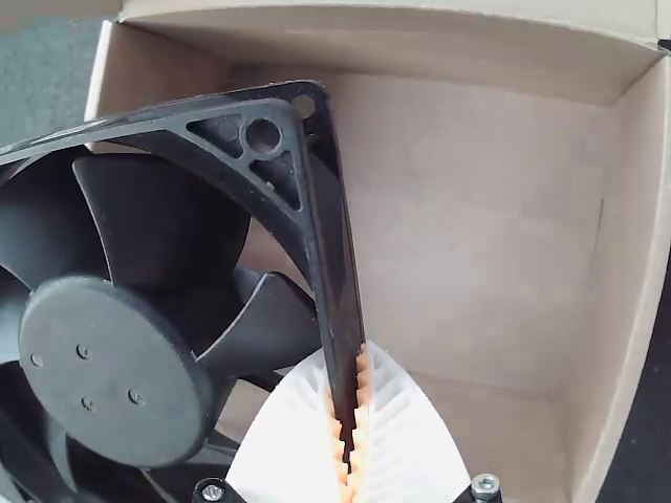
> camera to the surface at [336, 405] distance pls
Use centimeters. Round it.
12 centimeters.
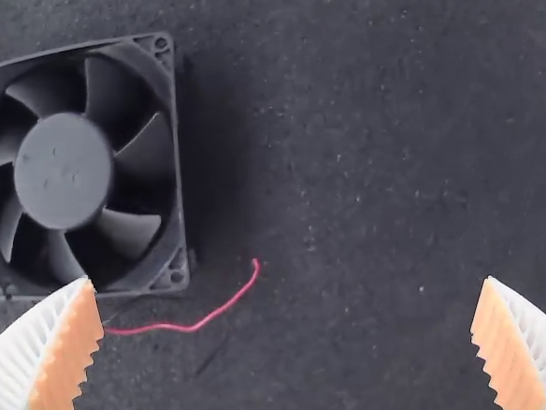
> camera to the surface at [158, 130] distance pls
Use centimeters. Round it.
18 centimeters.
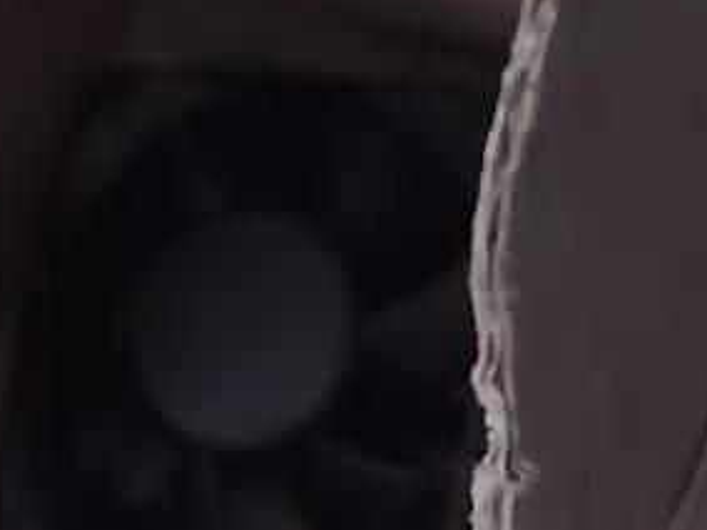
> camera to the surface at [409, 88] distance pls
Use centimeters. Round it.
27 centimeters.
